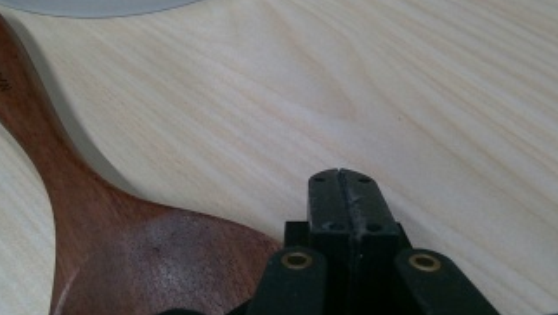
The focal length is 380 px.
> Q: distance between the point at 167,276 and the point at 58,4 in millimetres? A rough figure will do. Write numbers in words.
one hundred thirty-two millimetres
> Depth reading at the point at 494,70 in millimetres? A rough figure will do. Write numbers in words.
one hundred forty-six millimetres
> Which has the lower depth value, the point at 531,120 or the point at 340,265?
the point at 340,265
